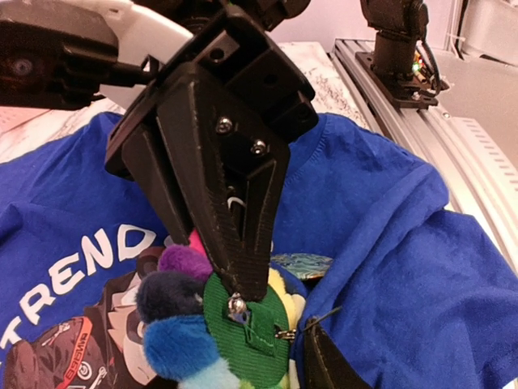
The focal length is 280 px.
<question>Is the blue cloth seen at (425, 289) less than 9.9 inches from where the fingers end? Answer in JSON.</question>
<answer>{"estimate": true}</answer>
